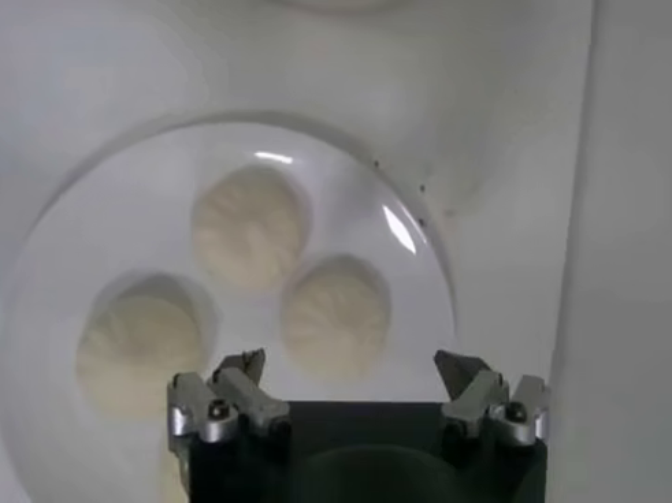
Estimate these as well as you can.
What's the depth of the plate at pixel [92, 219] in this frame?
1. 14.1 cm
2. 29.3 cm

2

What's the depth of the baozi at pixel [336, 315] in this frame?
1. 56.7 cm
2. 34.2 cm

2

What's the depth of the spot at [293, 364] in this frame?
1. 84.2 cm
2. 20.9 cm
3. 33.3 cm
4. 53.0 cm

3

What's the depth of the spot at [151, 97] in this frame?
1. 66.6 cm
2. 32.2 cm

2

What's the depth of the spot at [63, 190] in this frame?
1. 61.2 cm
2. 30.4 cm

2

What's the depth of the spot at [449, 261] in this frame?
1. 23.2 cm
2. 37.4 cm

2

